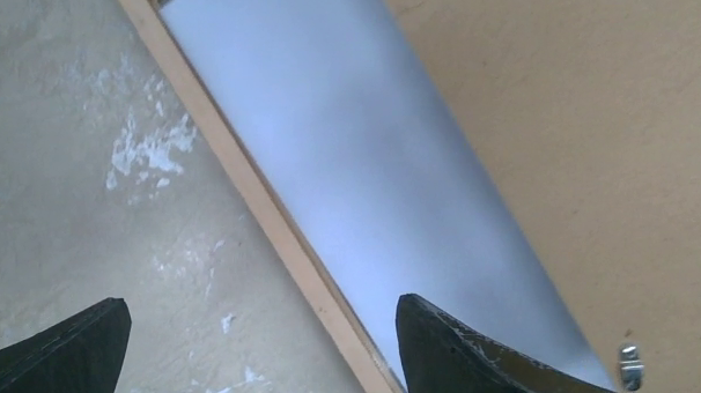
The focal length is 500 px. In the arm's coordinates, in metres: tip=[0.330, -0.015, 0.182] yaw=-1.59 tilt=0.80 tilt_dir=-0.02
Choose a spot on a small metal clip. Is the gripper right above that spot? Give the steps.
Small metal clip: pixel (629, 364)
Where the gripper would land: (275, 254)
Offset right in the image ≈ 0.157 m
Offset up in the image ≈ -0.038 m
Image right, in the arm's axes = (cos(yaw), sin(yaw)) = (cos(-1.59), sin(-1.59)) = (-0.019, -1.000)
Image up, in the arm's axes = (-sin(yaw), cos(yaw)) = (1.000, -0.019)
Move = offset right * image right + offset up * image up = 0.157 * (-0.019, -1.000) + (-0.038) * (1.000, -0.019) = (-0.041, -0.156) m
Target = tip + move = (0.330, -0.015) + (-0.041, -0.156) = (0.289, -0.171) m
Distance to move = sqrt((-0.041)^2 + (-0.156)^2) = 0.161 m
Lined up (within 0.02 m)? 0.161 >= 0.02, so no
